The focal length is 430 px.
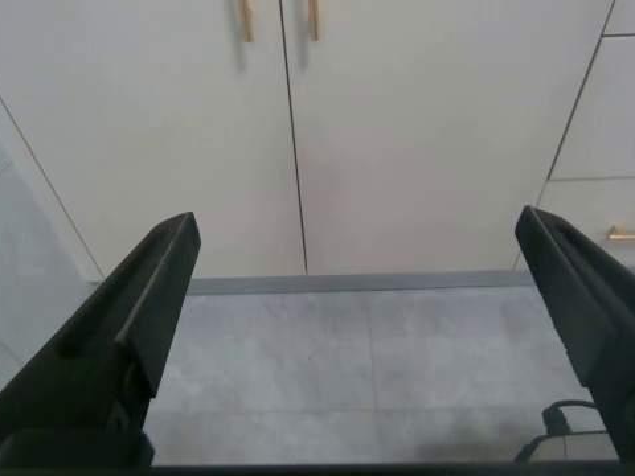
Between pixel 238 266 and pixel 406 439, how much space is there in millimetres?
477

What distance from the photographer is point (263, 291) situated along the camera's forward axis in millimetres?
1059

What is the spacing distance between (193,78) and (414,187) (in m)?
0.405

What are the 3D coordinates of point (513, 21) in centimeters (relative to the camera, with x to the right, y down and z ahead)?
(26.5, -29.2, 57.4)

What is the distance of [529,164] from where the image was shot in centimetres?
73.7

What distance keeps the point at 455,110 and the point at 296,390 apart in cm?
60.8

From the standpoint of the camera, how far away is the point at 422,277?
1.024 meters

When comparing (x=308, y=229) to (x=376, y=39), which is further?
(x=308, y=229)

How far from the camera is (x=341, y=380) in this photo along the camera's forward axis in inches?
35.01

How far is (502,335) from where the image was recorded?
3.099ft

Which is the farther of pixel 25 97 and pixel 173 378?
pixel 173 378

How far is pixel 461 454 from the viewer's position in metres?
0.767

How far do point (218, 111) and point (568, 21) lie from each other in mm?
509

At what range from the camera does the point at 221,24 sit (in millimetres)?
579

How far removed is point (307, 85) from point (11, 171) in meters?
0.511

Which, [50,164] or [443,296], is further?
[443,296]

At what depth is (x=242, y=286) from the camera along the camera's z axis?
1.050 meters

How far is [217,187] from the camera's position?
77.2 cm

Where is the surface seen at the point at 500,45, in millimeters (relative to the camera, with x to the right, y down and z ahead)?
(256, -269, 597)

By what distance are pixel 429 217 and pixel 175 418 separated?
632mm

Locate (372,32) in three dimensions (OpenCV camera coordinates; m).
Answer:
(0.075, -0.279, 0.585)
